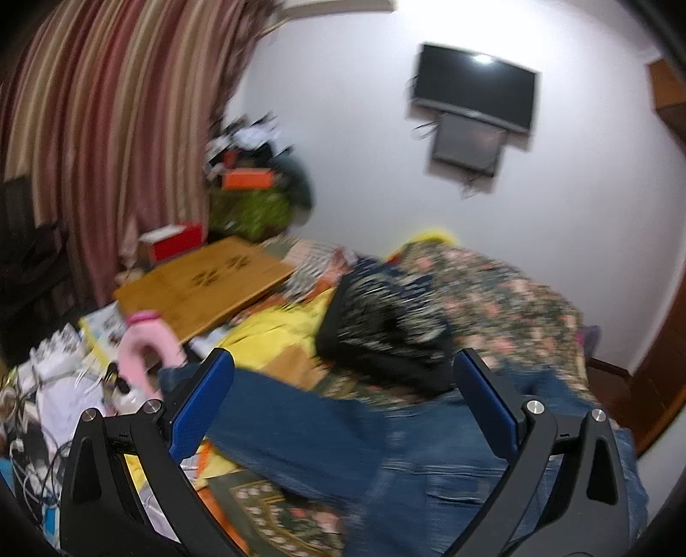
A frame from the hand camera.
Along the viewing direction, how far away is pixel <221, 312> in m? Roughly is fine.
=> 0.6
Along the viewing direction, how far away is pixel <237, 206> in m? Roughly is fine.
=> 1.4
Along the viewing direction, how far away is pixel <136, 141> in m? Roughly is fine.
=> 1.0
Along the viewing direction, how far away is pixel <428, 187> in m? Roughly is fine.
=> 1.4
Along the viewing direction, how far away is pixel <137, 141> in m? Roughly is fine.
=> 1.0
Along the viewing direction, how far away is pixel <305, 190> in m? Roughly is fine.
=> 1.6
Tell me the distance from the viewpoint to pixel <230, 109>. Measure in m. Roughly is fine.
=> 1.6
